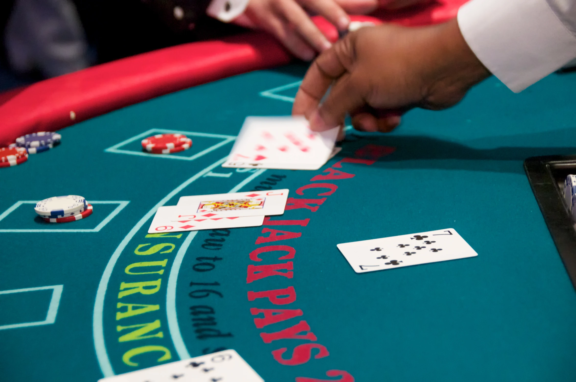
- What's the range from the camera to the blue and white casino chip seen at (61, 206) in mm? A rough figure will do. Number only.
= 593
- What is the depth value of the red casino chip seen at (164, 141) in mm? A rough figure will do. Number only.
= 716
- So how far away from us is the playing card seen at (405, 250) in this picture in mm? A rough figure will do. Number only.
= 526
